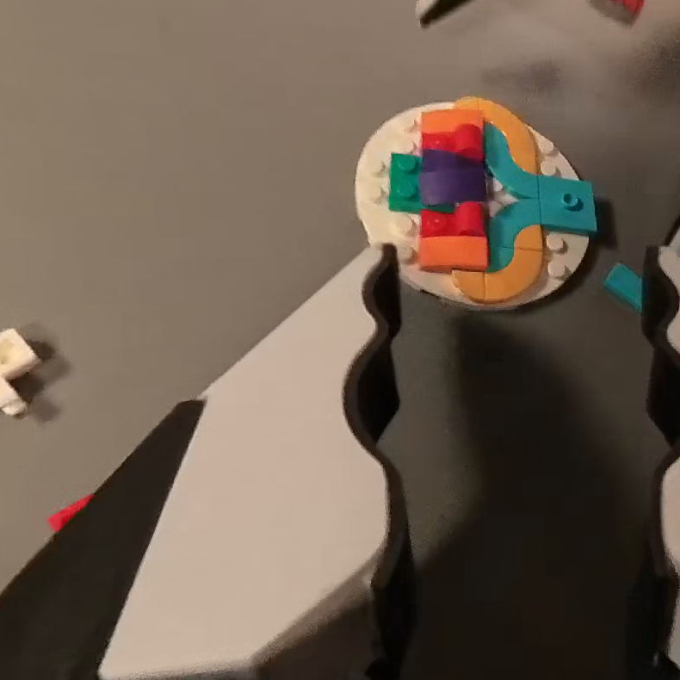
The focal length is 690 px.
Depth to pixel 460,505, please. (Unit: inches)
It's roughly 6.0in from the lens.
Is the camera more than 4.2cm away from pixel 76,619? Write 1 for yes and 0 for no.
1
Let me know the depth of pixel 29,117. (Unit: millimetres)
Looks like 183mm.
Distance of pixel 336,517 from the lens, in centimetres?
It's 8.0cm away.
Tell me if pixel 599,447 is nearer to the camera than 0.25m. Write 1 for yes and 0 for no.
1
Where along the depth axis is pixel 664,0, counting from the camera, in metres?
0.226m or so.
